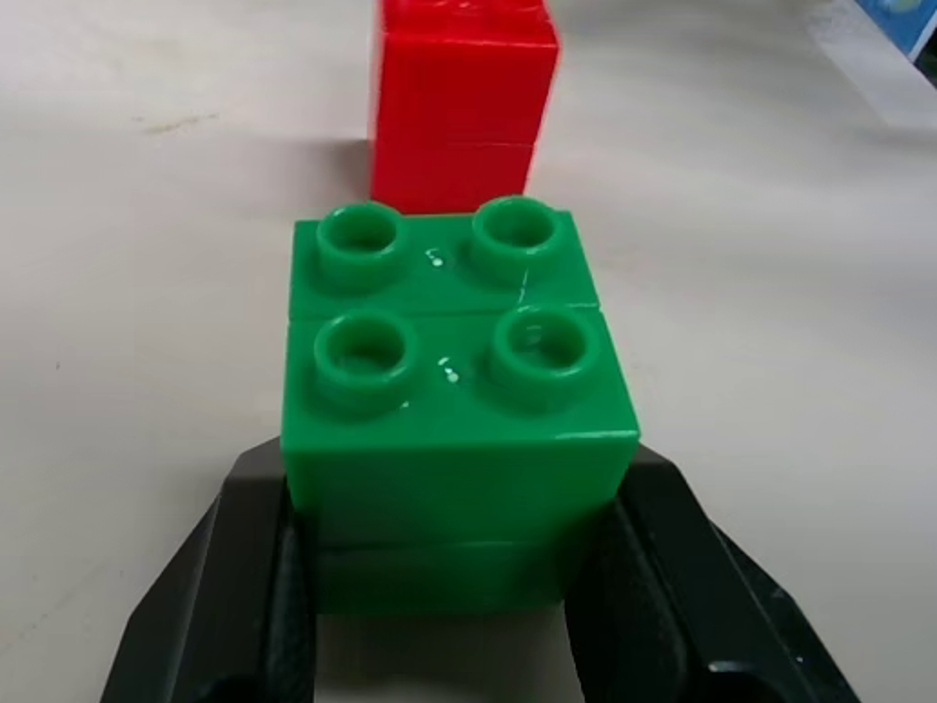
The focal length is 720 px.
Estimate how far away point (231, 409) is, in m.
0.11
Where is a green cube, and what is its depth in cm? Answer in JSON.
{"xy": [456, 391], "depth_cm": 7.1}
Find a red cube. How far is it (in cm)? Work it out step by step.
Location: (463, 84)
Edges: (376, 91), (547, 97)
Size in pixels = √((547 - 376)² + (97 - 91)²) = 171 px
Real size ≈ 2.9 cm
Distance from the camera = focal length × real size / size in pixels = 720 × 2.9 / 171 = 12.2 cm
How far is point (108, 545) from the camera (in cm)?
9.2
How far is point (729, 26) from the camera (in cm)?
20.5
